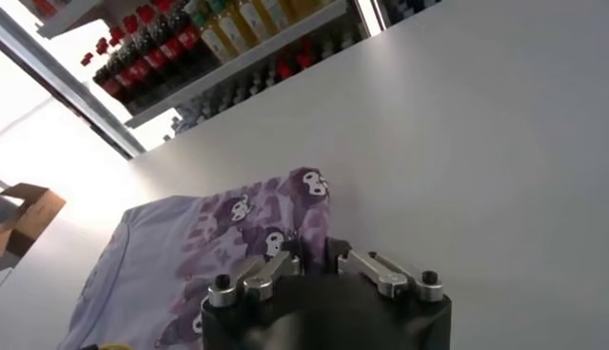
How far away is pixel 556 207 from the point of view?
169 mm

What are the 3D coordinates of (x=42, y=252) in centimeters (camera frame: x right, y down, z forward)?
(-42.3, 12.1, 49.2)

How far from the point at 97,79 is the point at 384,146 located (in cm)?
116.7

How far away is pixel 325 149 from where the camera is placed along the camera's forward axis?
1.010 feet

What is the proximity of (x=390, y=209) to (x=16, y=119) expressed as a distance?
8.592 ft

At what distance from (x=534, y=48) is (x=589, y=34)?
0.03 metres

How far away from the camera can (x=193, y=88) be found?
1.06 m

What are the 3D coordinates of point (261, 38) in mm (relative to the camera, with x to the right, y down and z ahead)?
(-144, -424, 956)

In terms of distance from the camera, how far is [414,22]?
0.40 meters

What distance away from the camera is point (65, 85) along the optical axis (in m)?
1.77

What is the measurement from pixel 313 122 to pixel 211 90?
106.2 centimetres

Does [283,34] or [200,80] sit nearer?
[283,34]

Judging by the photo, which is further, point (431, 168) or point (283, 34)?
point (283, 34)

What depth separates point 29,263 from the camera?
0.48m

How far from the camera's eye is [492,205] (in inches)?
7.39

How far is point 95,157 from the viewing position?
217.9cm

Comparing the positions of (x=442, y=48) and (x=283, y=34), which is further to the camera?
(x=283, y=34)
